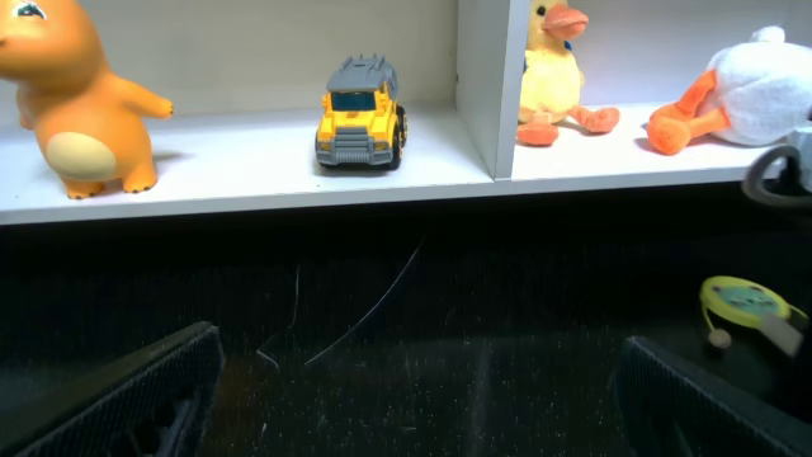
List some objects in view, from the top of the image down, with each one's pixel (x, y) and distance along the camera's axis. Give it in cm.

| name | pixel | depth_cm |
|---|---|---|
| yellow duck plush | [552, 79] | 35.8 |
| white plush toy | [758, 92] | 29.5 |
| orange dinosaur toy | [85, 119] | 27.6 |
| yellow toy truck | [363, 121] | 28.8 |

